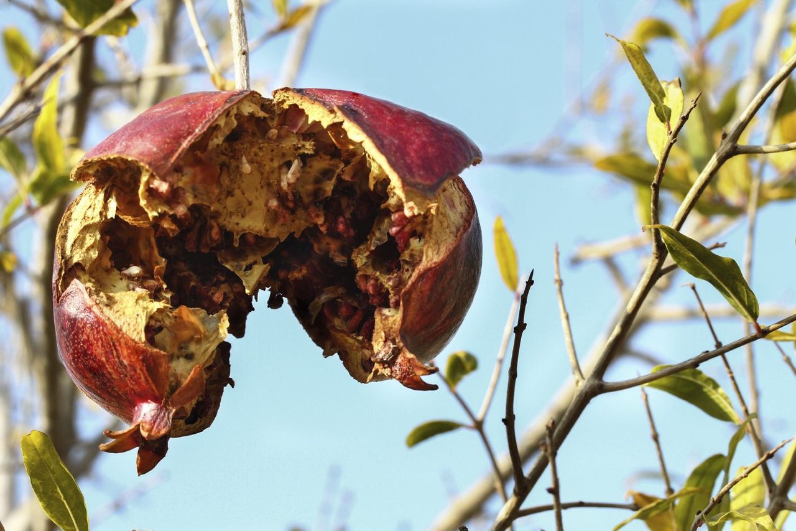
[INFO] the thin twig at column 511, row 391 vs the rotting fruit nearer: thin twig
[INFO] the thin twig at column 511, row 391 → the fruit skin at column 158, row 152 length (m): 0.091
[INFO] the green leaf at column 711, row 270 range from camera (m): 0.308
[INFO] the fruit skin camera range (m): 0.300
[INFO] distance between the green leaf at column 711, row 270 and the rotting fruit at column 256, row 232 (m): 0.113
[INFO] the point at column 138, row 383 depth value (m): 0.305
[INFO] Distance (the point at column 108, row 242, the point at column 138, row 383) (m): 0.045
